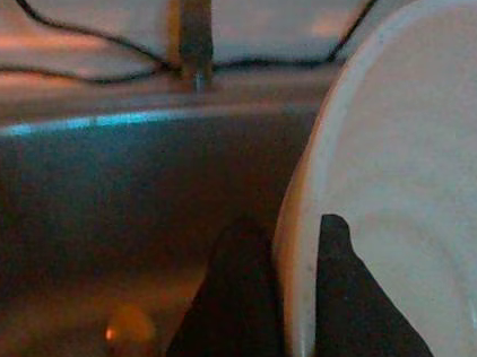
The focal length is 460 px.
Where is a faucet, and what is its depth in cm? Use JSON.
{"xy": [194, 34], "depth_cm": 34.5}
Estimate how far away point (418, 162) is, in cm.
14.4
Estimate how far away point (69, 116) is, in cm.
33.5
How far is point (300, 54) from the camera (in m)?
0.45
